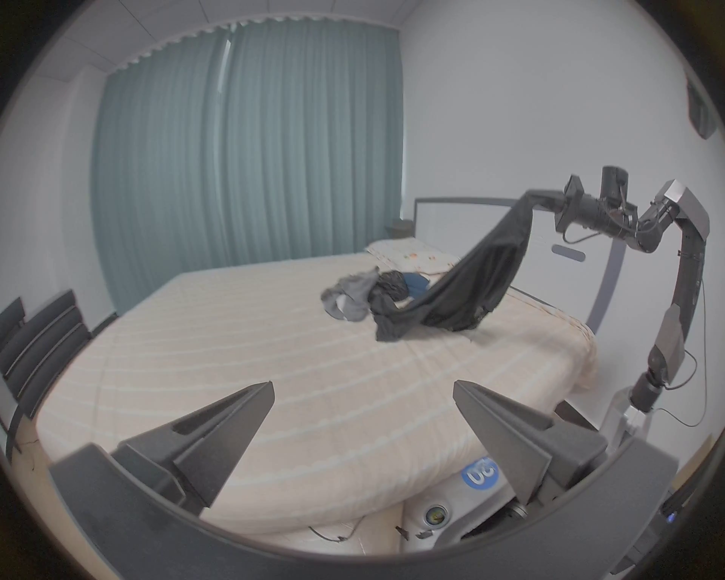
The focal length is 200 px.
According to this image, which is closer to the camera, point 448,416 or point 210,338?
point 448,416

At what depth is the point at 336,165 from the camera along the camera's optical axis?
1.540m

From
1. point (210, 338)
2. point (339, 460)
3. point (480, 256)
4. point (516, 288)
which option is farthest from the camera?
point (516, 288)

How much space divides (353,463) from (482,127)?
147.7cm

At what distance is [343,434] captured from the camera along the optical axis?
0.300 meters

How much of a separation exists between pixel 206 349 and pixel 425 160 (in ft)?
5.899

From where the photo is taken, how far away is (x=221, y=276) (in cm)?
110.7

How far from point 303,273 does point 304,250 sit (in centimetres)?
70.7

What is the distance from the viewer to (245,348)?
1.643ft

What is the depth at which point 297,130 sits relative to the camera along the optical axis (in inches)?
52.10

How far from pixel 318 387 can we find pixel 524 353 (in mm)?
567

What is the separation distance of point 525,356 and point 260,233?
1892 mm

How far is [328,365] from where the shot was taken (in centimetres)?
46.1

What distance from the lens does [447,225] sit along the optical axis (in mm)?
1234

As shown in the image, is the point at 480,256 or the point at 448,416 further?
the point at 480,256

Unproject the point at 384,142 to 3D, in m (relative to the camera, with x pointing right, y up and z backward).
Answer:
(0.213, 1.385, -1.566)

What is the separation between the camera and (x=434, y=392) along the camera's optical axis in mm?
375

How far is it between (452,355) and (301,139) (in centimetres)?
184.6

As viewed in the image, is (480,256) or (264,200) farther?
(264,200)

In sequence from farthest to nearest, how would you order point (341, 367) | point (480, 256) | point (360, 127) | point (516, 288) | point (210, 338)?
point (360, 127)
point (516, 288)
point (210, 338)
point (341, 367)
point (480, 256)

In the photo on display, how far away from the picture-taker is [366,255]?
4.928ft

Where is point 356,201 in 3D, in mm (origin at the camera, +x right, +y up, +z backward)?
(-45, 823, -1733)

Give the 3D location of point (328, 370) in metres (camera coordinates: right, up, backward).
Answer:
(-0.080, -0.193, -0.447)
